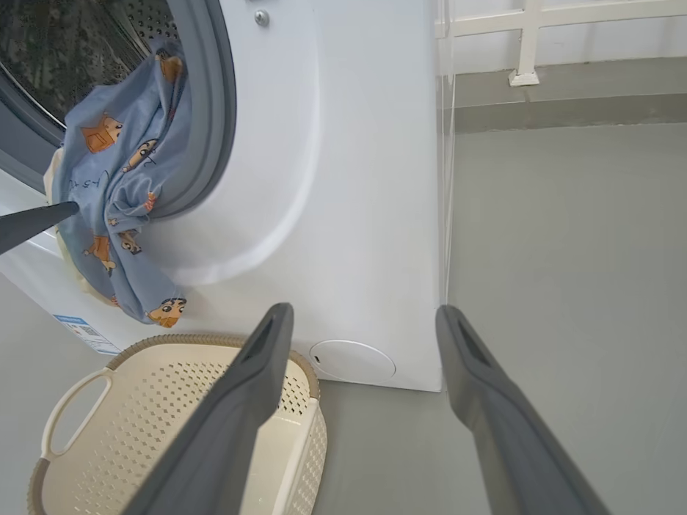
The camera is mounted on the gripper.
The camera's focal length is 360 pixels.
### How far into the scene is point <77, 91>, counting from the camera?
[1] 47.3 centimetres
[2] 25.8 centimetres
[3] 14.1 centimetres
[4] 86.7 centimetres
1

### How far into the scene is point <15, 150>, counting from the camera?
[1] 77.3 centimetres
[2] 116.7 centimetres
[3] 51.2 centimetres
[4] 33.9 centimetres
4

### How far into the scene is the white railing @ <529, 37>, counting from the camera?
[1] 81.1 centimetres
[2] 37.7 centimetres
1

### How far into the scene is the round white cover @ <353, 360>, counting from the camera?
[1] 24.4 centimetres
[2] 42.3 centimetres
2

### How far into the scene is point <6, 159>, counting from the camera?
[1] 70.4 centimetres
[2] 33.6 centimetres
2

